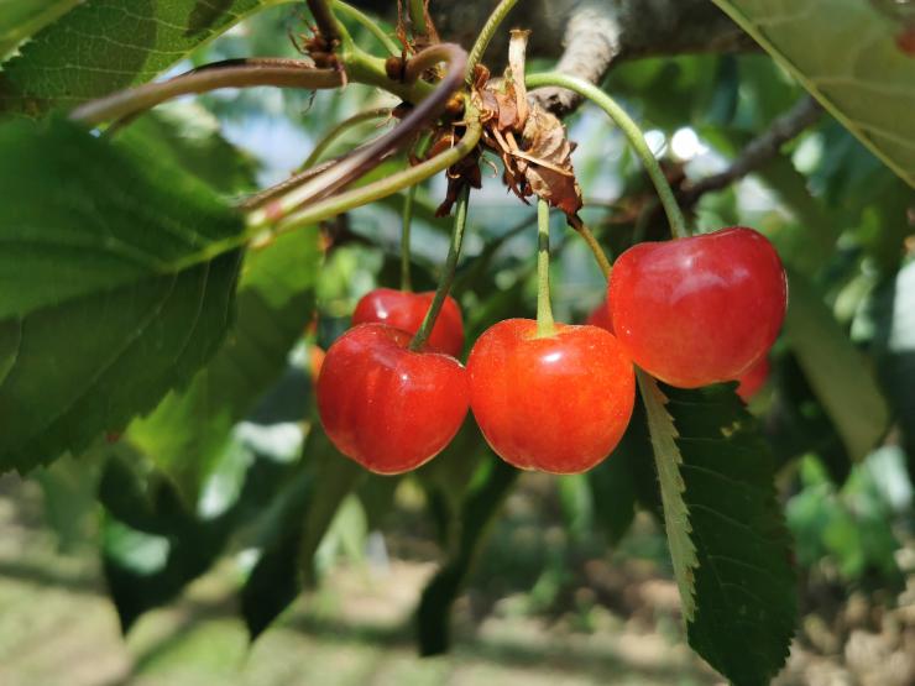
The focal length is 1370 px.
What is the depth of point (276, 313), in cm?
26.9
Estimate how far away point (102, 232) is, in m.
0.161
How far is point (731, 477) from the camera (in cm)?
19.9
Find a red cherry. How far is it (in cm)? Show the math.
Location: (699, 305)
Edges: (613, 325), (787, 283)
Size in the image = √((787 - 613)² + (325 - 283)²) = 179 px
Real size ≈ 2.3 cm
Depth = focal length · real size / size in the image = 1370 · 2.3 / 179 = 17.6 cm
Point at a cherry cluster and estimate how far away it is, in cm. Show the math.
Location: (555, 368)
Edges: (322, 420), (785, 298)
Size in the image = √((785 - 322)² + (420 - 298)²) = 479 px
Real size ≈ 6.3 cm
Depth = focal length · real size / size in the image = 1370 · 6.3 / 479 = 18.0 cm
